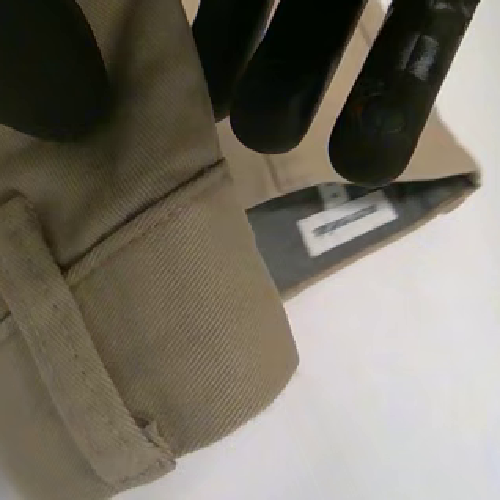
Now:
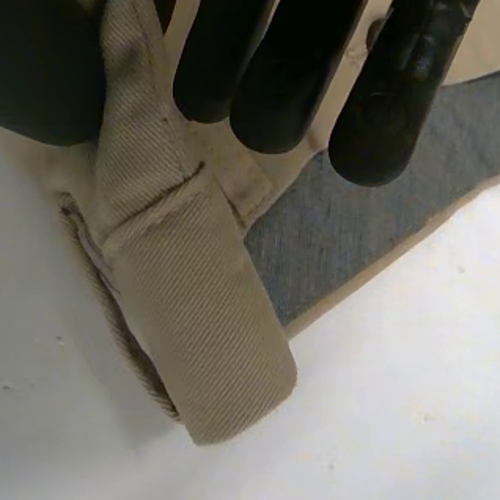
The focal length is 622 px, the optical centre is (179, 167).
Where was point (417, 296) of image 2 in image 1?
hidden
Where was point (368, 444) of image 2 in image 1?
out of view
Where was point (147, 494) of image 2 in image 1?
out of view
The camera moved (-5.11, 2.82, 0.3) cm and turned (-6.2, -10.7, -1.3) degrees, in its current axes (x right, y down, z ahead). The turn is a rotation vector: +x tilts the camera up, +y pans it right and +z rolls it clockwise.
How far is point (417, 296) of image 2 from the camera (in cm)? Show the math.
In image 1: hidden, so can't triangulate
Depth ≈ 19.4 cm
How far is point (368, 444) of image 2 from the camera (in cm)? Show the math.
In image 1: out of view, so can't triangulate
Depth ≈ 16.9 cm
